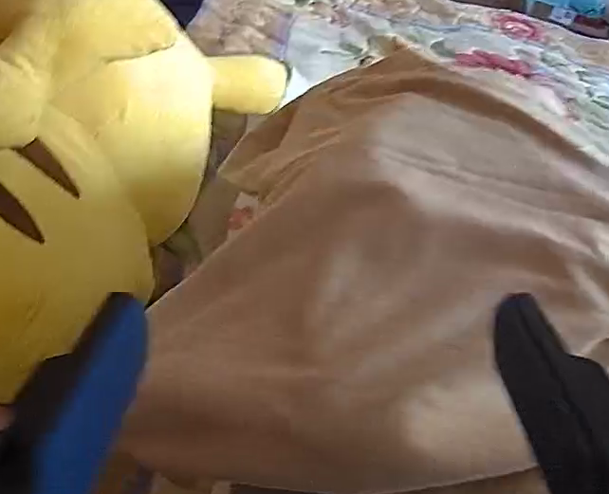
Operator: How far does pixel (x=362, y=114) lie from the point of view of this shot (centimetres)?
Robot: 27.8 centimetres
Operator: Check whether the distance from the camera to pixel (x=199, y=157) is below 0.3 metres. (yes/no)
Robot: no
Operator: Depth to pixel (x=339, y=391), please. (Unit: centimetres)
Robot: 16.3 centimetres
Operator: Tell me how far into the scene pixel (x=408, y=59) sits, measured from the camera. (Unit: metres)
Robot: 0.316 metres
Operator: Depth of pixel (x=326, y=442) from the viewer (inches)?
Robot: 6.1 inches
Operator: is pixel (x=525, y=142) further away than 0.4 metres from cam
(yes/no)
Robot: no
